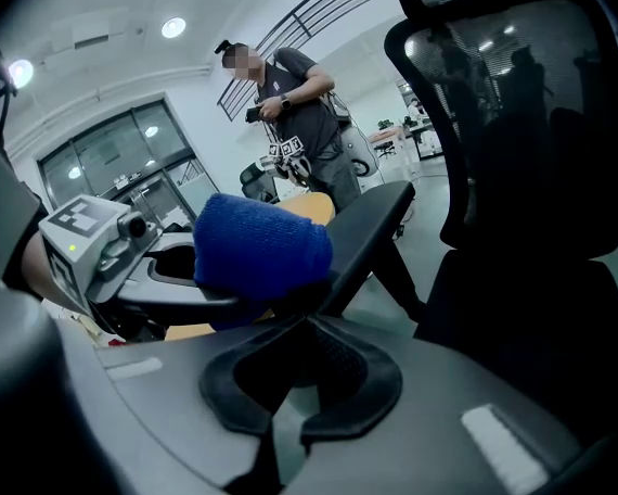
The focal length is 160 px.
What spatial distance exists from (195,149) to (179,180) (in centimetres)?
83.9

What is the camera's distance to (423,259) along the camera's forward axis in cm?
103.3

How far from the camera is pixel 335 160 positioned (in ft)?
2.333

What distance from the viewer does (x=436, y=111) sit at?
0.714 ft

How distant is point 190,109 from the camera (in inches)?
104.88

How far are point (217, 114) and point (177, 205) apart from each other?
2594 millimetres

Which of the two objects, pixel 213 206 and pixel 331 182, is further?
pixel 331 182

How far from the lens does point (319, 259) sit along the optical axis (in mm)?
100

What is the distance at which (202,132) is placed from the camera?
300.2 cm

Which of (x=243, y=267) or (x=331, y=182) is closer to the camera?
(x=243, y=267)

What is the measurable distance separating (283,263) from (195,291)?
0.238 feet

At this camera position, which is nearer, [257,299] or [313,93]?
[257,299]

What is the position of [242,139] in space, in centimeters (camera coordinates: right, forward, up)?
(-181.4, 370.5, 288.6)

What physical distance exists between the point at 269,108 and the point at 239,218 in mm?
757

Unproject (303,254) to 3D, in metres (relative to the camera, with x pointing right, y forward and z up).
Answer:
(-0.003, 0.095, -0.004)

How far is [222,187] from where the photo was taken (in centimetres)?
355.7

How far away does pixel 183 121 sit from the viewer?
2.638 metres
